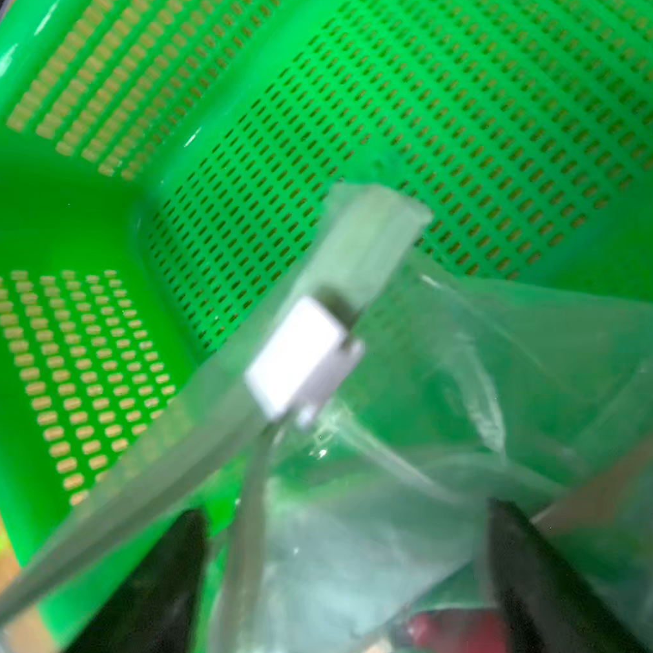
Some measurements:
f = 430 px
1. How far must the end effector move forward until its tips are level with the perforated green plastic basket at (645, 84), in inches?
5.5 inches
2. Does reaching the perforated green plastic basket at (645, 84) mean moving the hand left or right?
right
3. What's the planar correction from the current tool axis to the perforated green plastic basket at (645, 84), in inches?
5.1 inches right; 3.0 inches up
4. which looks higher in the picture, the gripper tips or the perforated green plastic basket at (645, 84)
the perforated green plastic basket at (645, 84)
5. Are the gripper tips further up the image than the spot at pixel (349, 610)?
yes
